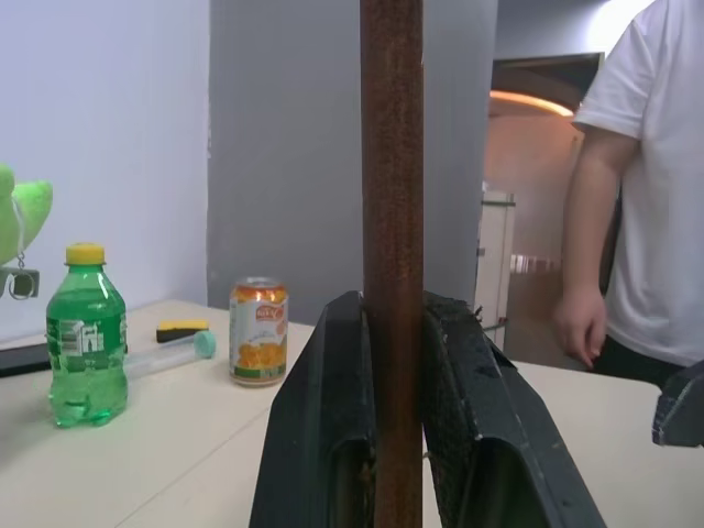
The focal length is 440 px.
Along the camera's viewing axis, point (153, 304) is 81.6 cm out.
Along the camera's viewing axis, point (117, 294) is 38.0 cm out.
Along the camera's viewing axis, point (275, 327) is 46.1 cm out.
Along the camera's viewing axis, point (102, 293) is 36.6 cm out.
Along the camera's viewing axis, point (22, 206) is 27.4 cm out.
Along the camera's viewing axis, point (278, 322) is 46.4 cm out.
